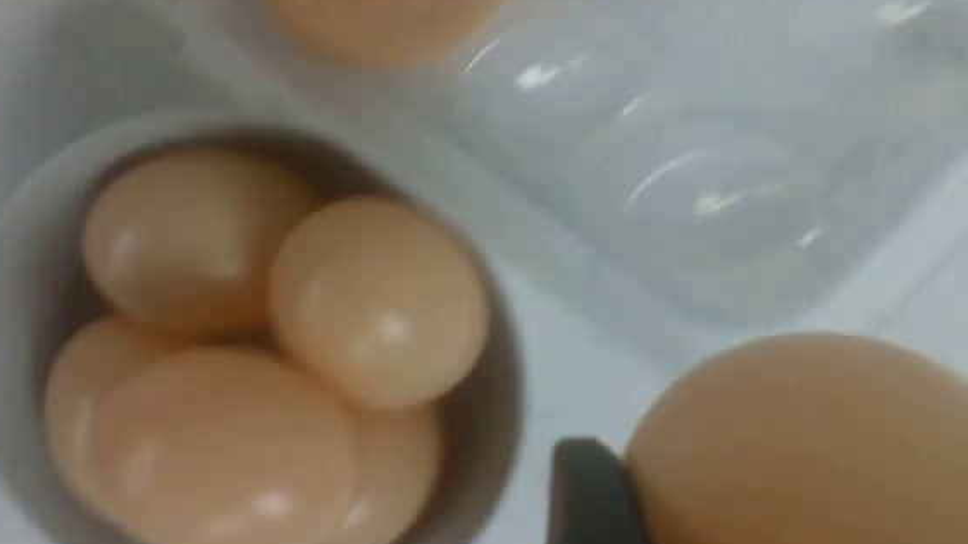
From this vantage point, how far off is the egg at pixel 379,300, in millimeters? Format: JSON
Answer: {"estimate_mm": 200}
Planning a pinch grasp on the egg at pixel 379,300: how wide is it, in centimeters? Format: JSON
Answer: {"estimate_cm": 4.7}
